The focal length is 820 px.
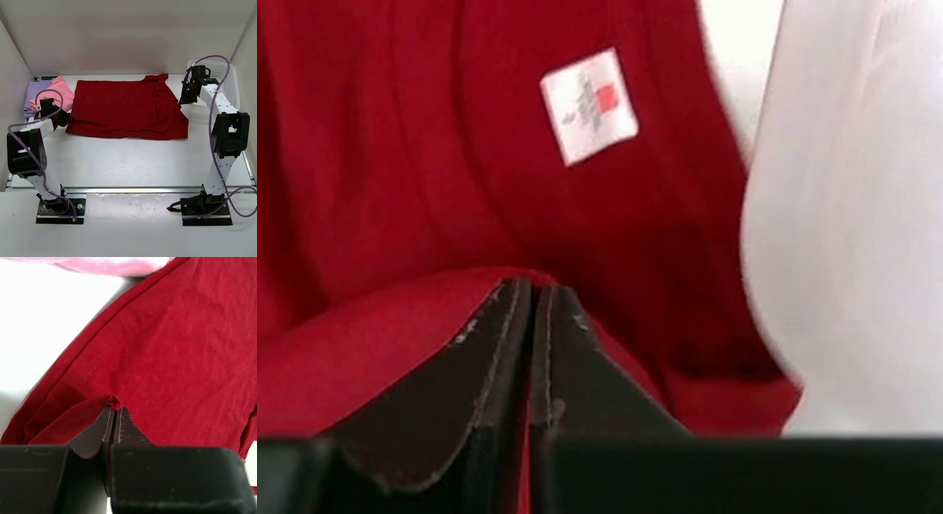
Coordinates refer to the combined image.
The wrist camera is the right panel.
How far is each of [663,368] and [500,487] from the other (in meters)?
0.158

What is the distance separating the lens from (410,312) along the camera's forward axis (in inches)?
9.75

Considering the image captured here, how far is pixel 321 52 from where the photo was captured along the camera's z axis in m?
0.247

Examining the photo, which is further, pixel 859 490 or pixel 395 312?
pixel 395 312

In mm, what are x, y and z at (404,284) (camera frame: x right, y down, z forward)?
(-62, 9, 257)

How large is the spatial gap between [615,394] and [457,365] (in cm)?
2.2

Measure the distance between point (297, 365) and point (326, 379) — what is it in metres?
0.013

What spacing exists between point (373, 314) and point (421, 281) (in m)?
0.018

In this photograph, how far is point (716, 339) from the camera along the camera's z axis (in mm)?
257

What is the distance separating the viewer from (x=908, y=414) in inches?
5.61

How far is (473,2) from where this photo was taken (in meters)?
0.234

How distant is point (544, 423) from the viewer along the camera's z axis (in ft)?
0.287

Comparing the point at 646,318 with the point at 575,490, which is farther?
the point at 646,318

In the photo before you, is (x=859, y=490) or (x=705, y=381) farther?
(x=705, y=381)

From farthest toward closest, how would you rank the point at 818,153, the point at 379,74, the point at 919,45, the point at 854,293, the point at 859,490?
the point at 379,74 → the point at 919,45 → the point at 854,293 → the point at 818,153 → the point at 859,490

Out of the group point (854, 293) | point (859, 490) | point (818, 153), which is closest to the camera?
point (859, 490)

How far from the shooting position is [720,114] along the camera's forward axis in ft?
0.760

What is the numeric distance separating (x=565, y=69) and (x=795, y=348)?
4.75 inches

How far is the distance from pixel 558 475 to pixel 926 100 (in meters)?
0.205

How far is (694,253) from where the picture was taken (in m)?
0.247

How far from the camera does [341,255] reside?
271mm

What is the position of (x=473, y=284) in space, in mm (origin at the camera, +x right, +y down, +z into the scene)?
(-38, 8, 244)

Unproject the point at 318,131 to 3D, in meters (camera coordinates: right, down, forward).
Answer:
(-0.090, -0.040, 0.256)
